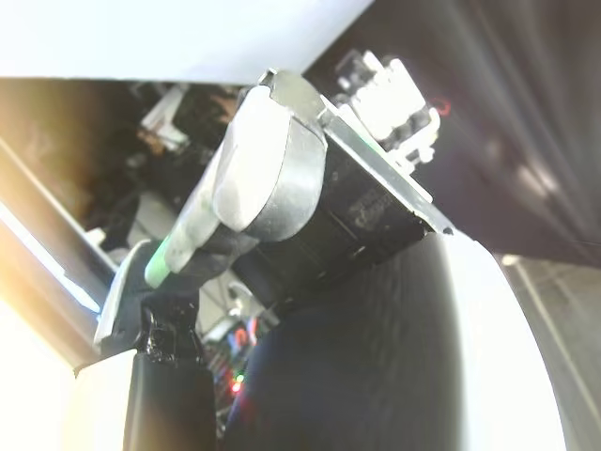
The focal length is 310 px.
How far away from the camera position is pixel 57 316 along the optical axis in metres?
0.373

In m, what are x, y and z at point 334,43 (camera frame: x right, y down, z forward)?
(0.030, -0.442, 0.695)

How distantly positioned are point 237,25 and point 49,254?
38.2cm

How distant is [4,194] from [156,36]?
0.993 feet

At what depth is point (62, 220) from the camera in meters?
0.444

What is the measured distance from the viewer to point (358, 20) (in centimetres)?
63.7

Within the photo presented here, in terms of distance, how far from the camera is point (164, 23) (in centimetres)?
30.6

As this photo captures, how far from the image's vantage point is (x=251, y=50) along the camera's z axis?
46.6 centimetres

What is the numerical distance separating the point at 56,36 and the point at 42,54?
2.0cm

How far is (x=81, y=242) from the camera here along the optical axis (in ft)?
1.466

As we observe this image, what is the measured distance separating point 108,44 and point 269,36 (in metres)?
0.255

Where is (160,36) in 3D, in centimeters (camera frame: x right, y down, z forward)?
(-16.7, -21.1, 31.7)

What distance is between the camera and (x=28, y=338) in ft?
1.136

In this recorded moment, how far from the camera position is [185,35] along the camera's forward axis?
34.1 centimetres

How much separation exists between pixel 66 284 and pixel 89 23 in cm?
31.0

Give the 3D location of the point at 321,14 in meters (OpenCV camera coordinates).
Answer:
(0.000, -0.379, 0.517)

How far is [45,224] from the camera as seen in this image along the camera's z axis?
0.420 m
